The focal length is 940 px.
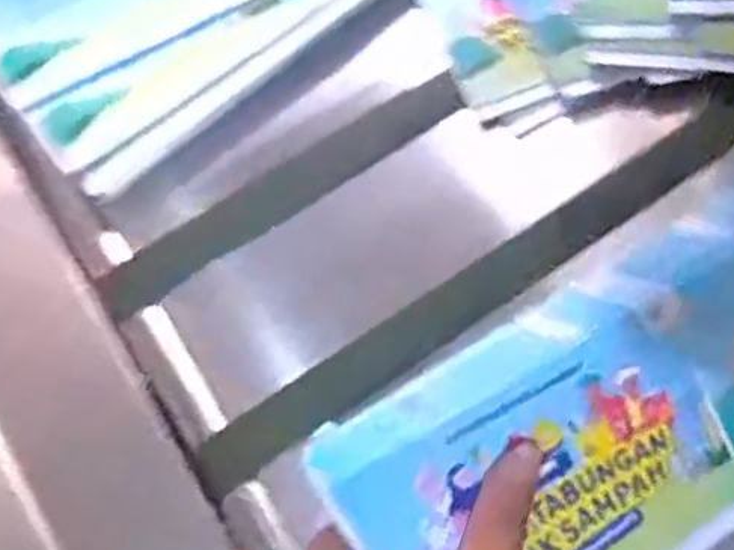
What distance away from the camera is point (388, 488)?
1.216ft

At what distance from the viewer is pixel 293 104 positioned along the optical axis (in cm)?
56.9

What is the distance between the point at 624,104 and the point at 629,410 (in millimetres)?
223

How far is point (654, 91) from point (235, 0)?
0.254m

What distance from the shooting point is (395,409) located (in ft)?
1.281

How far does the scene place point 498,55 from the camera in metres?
0.565

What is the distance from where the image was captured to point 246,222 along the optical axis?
0.582m

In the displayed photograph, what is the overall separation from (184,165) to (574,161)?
0.739 ft

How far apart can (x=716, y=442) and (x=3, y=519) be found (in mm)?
374

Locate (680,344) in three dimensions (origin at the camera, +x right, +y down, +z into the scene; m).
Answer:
(0.131, 0.029, 0.379)

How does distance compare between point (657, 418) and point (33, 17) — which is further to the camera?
point (33, 17)

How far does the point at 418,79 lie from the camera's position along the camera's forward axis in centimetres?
57.4

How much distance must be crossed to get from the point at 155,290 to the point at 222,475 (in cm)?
12.4

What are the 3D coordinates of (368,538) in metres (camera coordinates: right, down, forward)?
(0.003, 0.099, 0.368)

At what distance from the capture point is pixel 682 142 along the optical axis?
1.741ft

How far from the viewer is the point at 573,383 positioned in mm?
370

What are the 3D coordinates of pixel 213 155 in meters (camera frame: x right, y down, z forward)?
(-0.086, -0.070, 0.568)

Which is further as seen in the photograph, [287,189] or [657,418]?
[287,189]

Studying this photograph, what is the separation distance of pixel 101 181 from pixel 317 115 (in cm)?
12.4

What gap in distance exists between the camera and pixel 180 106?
55.9 cm
